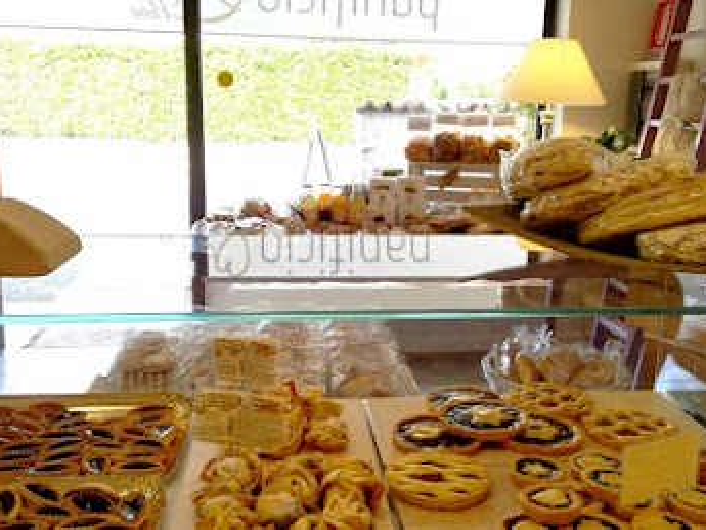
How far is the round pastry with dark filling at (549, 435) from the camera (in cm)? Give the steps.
Edge pixels: (508, 440), (579, 448)
Physical size ≈ 12.3 cm
Apparent size = sqrt((579 - 508)^2 + (448 - 440)^2) = 71 px
Focal length ≈ 790 px
Distance = focal length * physical size / apparent size = 790 * 12.3 / 71 = 136.9 cm
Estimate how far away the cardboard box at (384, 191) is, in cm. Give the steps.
Edge pixels: (382, 176), (382, 207)
Physical size ≈ 14.8 cm
Apparent size = 207 - 176 = 31 px
Distance = focal length * physical size / apparent size = 790 * 14.8 / 31 = 377.2 cm
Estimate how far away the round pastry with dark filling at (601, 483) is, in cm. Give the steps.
Edge pixels: (581, 483), (621, 483)
Physical size ≈ 6.1 cm
Apparent size = 621 - 581 = 40 px
Distance = focal length * physical size / apparent size = 790 * 6.1 / 40 = 120.5 cm
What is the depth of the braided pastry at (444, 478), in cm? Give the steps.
Edge pixels: (386, 481), (491, 481)
Physical size ≈ 16.0 cm
Apparent size = 491 - 386 = 105 px
Distance = focal length * physical size / apparent size = 790 * 16.0 / 105 = 120.4 cm
